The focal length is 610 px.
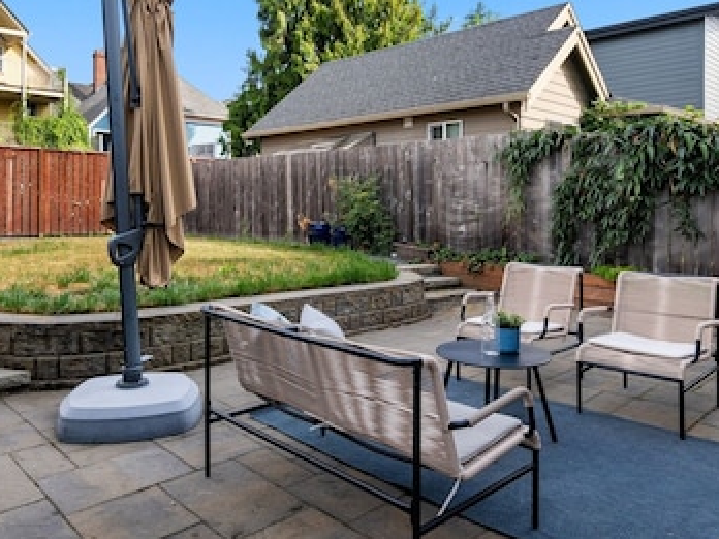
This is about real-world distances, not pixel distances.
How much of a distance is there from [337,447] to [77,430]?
1452mm

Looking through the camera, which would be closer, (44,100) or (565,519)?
(565,519)

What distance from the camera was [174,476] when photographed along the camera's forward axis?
309 centimetres

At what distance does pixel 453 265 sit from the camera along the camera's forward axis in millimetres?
8735

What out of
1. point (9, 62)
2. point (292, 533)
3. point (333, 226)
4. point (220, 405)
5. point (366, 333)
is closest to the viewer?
point (292, 533)

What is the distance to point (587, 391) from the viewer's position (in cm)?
460

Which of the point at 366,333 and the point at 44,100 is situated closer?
the point at 366,333

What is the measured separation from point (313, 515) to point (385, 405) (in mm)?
751

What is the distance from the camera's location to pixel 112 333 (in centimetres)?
448

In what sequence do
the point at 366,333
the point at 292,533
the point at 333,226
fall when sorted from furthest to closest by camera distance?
the point at 333,226, the point at 366,333, the point at 292,533

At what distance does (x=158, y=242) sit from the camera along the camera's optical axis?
150 inches

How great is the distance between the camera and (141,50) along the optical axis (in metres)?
3.54

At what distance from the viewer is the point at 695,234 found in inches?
277

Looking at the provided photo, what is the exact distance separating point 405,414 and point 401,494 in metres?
0.83

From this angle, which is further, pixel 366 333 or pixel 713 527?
pixel 366 333

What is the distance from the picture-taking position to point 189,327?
4.89 m

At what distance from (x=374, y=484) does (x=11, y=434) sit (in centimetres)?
215

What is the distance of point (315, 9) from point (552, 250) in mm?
17074

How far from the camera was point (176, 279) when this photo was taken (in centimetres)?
620

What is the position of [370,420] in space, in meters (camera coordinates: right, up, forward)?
(0.04, -0.57, 2.45)

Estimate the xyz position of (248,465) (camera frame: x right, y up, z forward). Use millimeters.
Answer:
(-574, -994, 3242)

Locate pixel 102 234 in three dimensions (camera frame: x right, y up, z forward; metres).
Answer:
(-5.53, 0.78, 12.90)

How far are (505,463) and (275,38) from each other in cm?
2108
